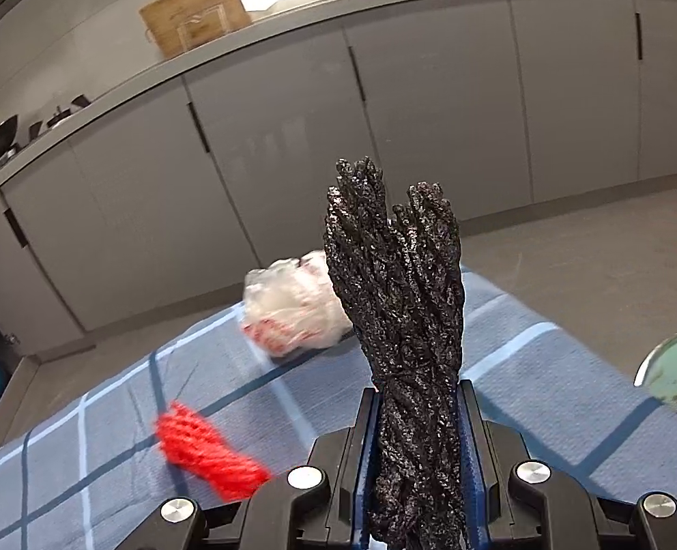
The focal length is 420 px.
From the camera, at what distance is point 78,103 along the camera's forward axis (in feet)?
4.142

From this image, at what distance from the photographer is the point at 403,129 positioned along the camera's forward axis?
41.36 inches

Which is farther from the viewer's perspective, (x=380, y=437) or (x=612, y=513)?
(x=380, y=437)

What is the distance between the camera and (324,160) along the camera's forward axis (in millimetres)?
1103

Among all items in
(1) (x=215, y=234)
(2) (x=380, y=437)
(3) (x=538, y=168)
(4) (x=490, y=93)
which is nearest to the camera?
(2) (x=380, y=437)

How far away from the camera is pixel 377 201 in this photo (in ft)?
0.411

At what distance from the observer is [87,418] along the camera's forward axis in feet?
1.178

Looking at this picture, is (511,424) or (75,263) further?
(75,263)

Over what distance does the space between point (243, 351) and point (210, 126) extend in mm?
851

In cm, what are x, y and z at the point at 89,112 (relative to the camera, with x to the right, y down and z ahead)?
(-72.2, -45.2, 98.1)

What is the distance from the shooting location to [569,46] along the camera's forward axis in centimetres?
88.7

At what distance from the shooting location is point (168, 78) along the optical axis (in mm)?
949

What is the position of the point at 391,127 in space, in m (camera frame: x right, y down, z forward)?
(0.128, -0.385, 1.049)

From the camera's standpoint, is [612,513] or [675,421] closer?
[612,513]

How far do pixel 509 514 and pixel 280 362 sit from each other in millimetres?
296

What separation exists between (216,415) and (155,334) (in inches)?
48.73

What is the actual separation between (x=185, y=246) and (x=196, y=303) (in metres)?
0.220

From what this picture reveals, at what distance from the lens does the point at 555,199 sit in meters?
1.163

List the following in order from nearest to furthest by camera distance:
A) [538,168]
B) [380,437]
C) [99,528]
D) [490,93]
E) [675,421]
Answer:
[380,437]
[675,421]
[99,528]
[490,93]
[538,168]

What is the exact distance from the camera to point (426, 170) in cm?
111.9

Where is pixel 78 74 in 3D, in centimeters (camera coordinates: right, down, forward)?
(-114.4, -83.9, 139.8)

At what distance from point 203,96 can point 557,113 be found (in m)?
0.957

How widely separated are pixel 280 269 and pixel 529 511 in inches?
10.97
